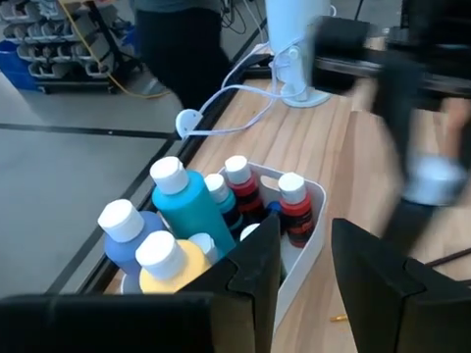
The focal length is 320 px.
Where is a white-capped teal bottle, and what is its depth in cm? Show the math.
Pixel: (183, 200)
Endpoints: (166, 220), (211, 198)
Size in pixels = √((211 − 166)² + (220 − 198)²) = 50 px
Real size ≈ 4.4 cm
Distance from the camera = focal length × real size / size in pixels = 320 × 4.4 / 50 = 28.2 cm
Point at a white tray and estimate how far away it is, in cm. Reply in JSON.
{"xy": [302, 261], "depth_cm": 32.0}
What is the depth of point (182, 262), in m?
0.226
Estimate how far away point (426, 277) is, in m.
0.064
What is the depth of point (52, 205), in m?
1.843
